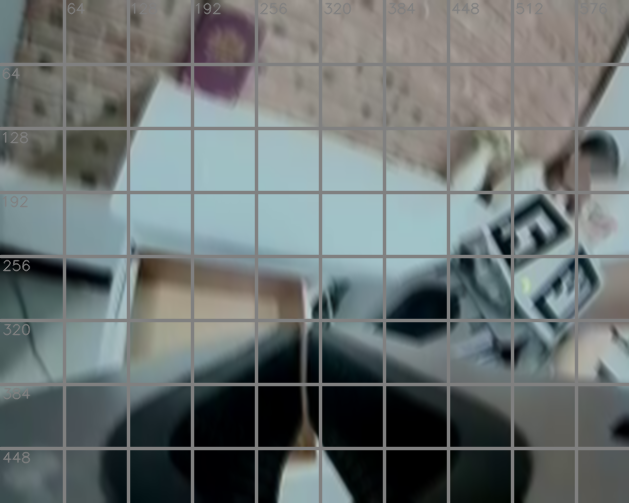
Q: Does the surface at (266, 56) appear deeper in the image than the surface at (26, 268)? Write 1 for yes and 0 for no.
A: 0
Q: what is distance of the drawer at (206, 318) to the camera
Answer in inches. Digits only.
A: 23.8
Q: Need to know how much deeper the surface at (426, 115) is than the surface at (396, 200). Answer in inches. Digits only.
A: 10.6
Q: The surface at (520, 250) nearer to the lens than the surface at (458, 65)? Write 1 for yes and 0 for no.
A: 1
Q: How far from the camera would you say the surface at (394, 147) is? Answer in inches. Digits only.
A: 45.7
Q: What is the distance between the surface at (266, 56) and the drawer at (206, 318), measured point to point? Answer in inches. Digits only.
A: 26.3
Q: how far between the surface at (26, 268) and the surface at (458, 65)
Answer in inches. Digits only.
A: 62.7
